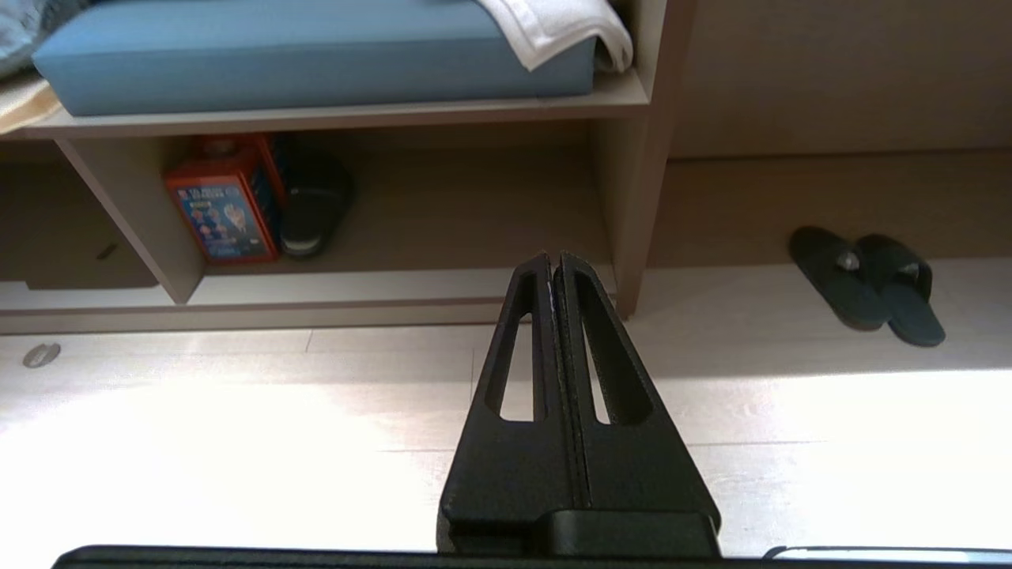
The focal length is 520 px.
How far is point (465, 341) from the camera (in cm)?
93.9
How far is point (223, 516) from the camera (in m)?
0.740
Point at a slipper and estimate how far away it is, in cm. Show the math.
Location: (897, 269)
Endpoints: (880, 297), (931, 280)
Size in pixels = √((931 - 880)² + (297 - 280)²) = 54 px
Real size ≈ 9.8 cm
Distance = focal length × real size / size in pixels = 520 × 9.8 / 54 = 94.4 cm
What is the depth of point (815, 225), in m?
1.103
